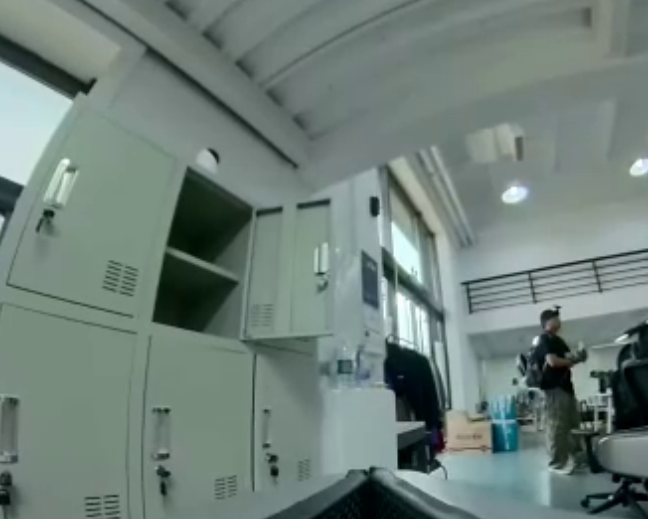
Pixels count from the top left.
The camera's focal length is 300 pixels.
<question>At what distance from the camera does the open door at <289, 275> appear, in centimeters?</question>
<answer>It's about 83.6 centimeters away.</answer>
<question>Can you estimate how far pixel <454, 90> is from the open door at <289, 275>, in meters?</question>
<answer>Just about 1.405 meters.</answer>
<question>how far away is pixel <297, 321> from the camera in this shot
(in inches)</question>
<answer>It's about 30.3 inches away.</answer>
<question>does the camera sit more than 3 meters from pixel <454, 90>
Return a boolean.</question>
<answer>False</answer>
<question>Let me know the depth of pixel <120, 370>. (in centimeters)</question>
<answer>Pixel <120, 370> sits about 51.2 centimeters away.</answer>
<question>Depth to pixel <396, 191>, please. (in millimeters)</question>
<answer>It's roughly 4892 millimeters from the lens.</answer>
